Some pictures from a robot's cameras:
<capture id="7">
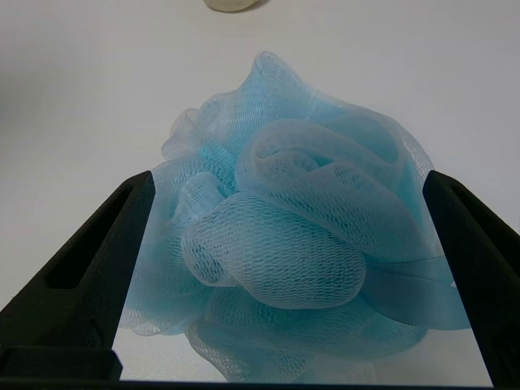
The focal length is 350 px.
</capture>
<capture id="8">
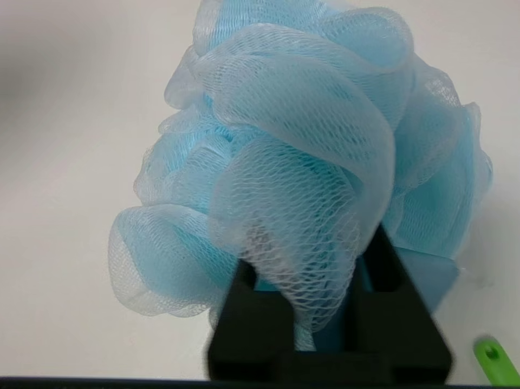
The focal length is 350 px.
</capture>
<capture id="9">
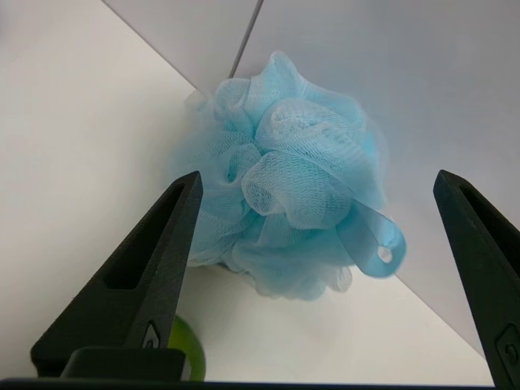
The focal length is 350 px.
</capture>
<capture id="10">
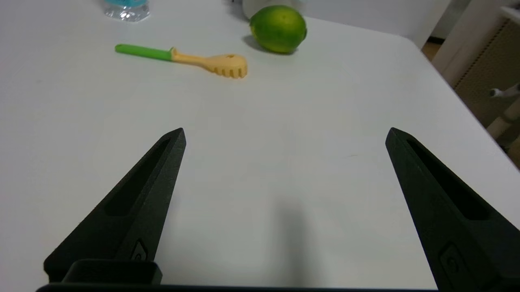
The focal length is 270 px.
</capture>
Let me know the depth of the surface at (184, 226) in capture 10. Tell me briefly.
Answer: Maybe 183 mm.
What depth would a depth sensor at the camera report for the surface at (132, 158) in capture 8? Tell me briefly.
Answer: Close to 244 mm.
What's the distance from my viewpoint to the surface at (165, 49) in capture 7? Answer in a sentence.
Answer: I'd say 296 mm.
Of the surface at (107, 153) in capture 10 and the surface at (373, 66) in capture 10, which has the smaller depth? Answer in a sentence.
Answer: That's the surface at (107, 153) in capture 10.
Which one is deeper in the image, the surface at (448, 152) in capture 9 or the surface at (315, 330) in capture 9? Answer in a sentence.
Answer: The surface at (315, 330) in capture 9 is farther.
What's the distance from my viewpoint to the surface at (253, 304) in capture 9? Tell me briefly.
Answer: Looks like 308 mm.
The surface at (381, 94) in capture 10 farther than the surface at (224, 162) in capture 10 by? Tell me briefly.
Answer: About 151 mm.
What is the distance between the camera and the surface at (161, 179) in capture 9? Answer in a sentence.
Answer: That's 320 mm.
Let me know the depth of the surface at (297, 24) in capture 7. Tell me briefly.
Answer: 325 mm or so.
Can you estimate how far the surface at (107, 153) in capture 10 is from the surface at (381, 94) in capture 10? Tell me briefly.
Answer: About 356 mm.
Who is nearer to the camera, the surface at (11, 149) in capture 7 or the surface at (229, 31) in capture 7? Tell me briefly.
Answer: the surface at (11, 149) in capture 7
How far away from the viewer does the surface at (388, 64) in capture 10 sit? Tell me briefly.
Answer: Roughly 471 mm.
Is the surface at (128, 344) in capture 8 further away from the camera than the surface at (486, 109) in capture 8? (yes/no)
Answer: no
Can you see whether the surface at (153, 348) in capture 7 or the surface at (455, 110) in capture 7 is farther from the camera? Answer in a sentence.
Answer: The surface at (455, 110) in capture 7 is further away.
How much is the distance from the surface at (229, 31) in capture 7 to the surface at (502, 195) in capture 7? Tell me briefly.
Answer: Best guess: 257 mm.
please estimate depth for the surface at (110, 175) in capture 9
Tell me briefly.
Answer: Looks like 307 mm.
